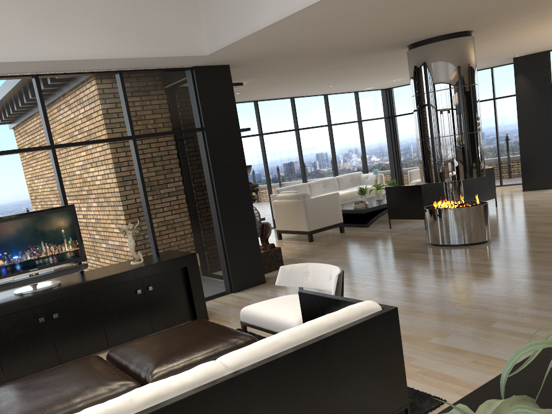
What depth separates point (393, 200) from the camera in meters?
9.39

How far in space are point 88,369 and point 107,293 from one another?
188 cm

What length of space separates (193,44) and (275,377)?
14.2 ft

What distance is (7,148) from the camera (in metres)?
5.43

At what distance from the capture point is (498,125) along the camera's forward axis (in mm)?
12800

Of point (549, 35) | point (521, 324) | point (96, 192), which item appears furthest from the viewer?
point (549, 35)

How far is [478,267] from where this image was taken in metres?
6.12

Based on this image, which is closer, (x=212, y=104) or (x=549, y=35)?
(x=212, y=104)

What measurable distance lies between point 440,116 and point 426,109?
0.22 meters

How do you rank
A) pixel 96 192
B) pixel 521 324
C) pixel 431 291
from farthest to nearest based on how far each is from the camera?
pixel 96 192
pixel 431 291
pixel 521 324

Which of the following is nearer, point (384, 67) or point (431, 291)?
point (431, 291)

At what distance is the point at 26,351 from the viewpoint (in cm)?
481

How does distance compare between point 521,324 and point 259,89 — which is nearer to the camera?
point 521,324

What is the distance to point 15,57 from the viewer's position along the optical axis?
489 cm

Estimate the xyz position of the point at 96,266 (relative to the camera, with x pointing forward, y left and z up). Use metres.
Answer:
(5.89, 1.93, -0.64)

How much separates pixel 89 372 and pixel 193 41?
12.2 feet

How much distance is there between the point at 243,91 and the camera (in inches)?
386

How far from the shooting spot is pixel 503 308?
4.68 meters

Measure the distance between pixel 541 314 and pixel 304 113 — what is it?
348 inches

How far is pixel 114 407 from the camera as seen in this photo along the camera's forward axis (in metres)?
2.04

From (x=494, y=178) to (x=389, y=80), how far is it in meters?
3.37

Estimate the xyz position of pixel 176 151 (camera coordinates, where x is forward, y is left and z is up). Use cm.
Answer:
(644, 115, 64)

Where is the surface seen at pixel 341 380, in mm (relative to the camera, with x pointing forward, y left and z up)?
(2607, -321, -849)
